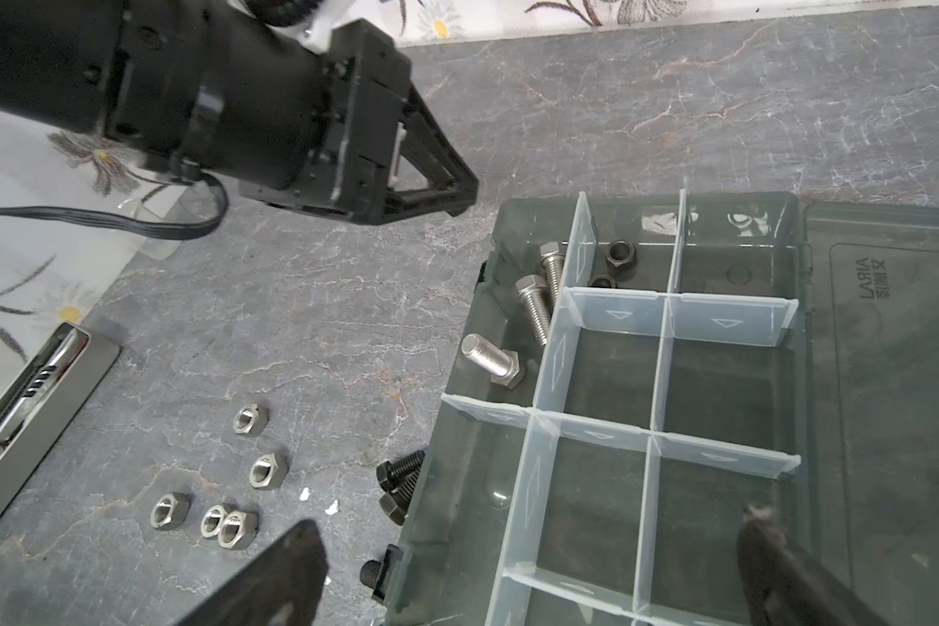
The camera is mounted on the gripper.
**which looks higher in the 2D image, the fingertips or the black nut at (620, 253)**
The black nut at (620, 253) is higher in the 2D image.

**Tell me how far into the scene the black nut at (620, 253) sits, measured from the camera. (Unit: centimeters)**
By my estimate, the black nut at (620, 253) is 31.6 cm from the camera.

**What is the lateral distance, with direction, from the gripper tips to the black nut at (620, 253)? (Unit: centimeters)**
I need to move sideways to line up with the black nut at (620, 253), and the move is 7.1 cm to the right.

